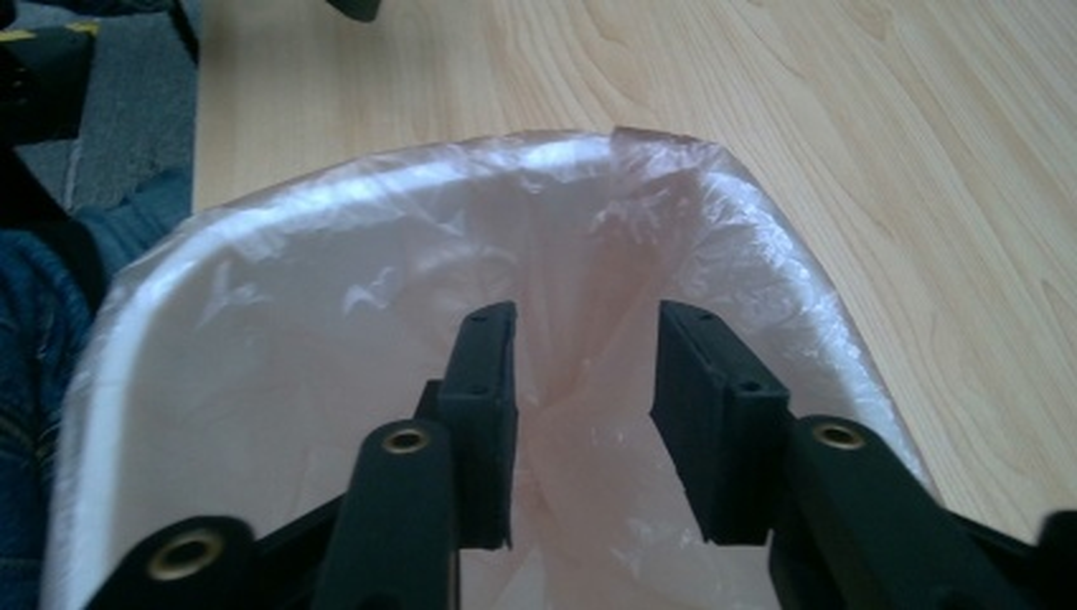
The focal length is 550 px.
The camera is twenty-five centimetres above the work surface.
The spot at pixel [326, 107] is zero centimetres above the work surface.
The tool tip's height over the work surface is fourteen centimetres.
